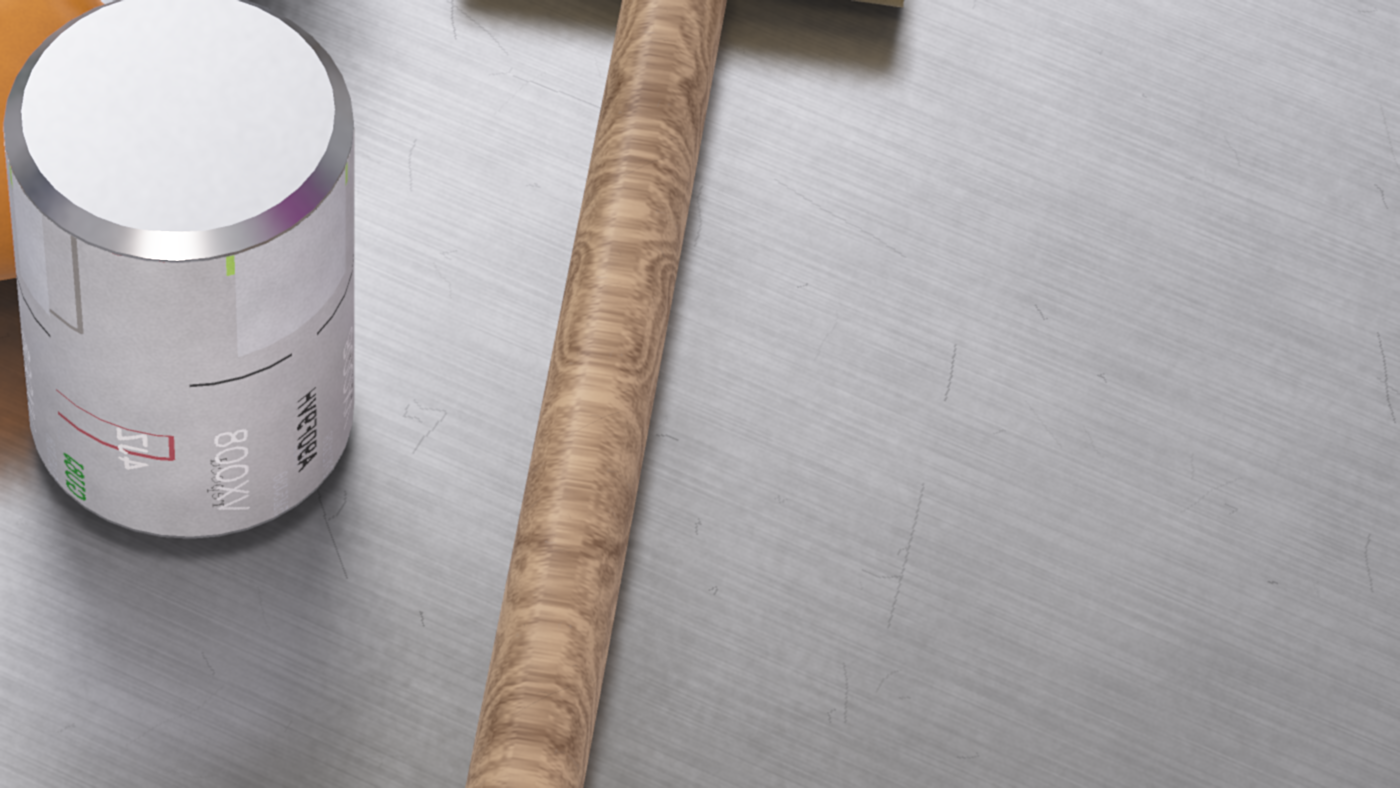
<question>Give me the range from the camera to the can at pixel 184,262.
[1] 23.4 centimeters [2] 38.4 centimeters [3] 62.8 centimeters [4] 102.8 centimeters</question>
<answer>[4]</answer>
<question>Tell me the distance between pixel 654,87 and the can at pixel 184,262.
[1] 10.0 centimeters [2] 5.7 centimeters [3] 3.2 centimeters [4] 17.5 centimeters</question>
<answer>[4]</answer>
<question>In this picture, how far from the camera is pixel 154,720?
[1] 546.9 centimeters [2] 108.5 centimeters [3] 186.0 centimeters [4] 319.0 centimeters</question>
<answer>[2]</answer>
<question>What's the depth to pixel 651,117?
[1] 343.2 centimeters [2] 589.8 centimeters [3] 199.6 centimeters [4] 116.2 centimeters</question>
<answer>[4]</answer>
